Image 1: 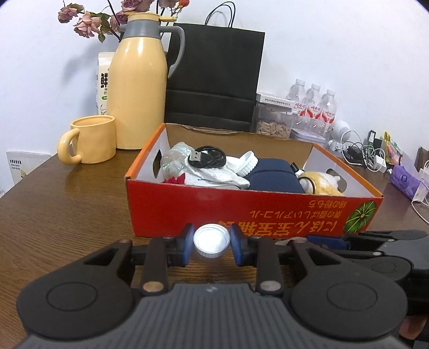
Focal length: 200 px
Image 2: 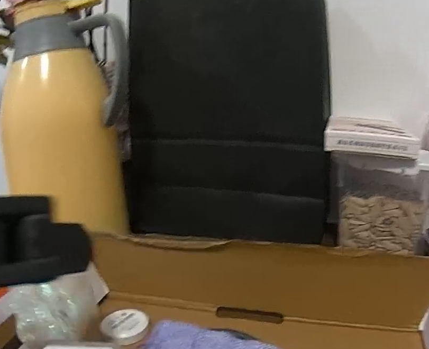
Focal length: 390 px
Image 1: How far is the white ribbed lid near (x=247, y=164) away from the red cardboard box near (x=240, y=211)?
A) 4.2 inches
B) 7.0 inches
A) 4.2 inches
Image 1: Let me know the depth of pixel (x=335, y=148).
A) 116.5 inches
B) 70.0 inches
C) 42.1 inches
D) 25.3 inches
D) 25.3 inches
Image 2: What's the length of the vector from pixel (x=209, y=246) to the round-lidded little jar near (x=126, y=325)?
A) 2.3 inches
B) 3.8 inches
B) 3.8 inches
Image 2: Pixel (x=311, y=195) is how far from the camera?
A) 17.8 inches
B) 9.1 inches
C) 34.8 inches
A) 17.8 inches
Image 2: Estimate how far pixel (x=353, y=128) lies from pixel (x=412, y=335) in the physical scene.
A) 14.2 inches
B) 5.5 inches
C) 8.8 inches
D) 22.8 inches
C) 8.8 inches
